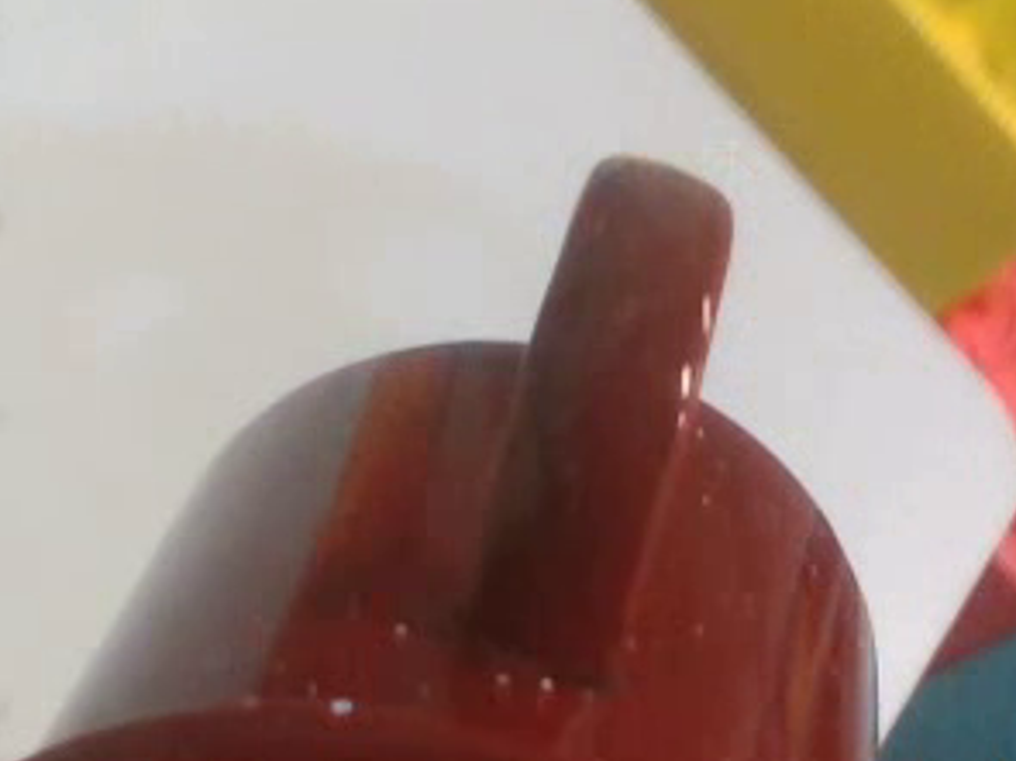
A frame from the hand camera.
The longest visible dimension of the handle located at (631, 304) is 0.039 m.
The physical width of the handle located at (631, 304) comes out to 0.012 m.
